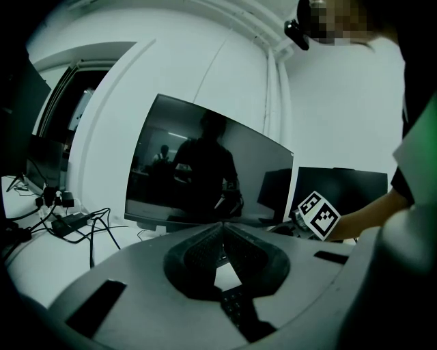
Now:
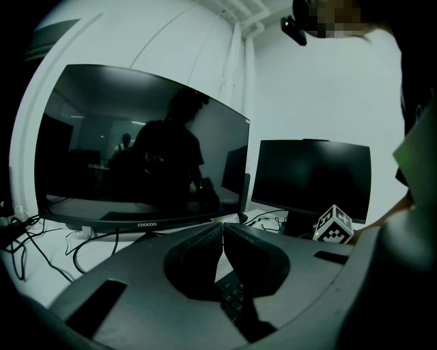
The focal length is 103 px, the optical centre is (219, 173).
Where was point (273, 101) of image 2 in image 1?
[307, 127]
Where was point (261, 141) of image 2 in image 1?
[299, 168]
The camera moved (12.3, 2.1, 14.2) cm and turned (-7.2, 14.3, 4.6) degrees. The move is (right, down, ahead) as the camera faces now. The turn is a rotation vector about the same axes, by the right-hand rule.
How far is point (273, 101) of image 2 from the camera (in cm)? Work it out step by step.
Match in image 1: (307, 127)
Lens distortion: too large to triangulate
Depth ~ 67.8 cm
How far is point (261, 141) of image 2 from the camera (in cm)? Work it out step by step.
Match in image 1: (299, 168)
Lens distortion: too large to triangulate
Depth ~ 50.8 cm
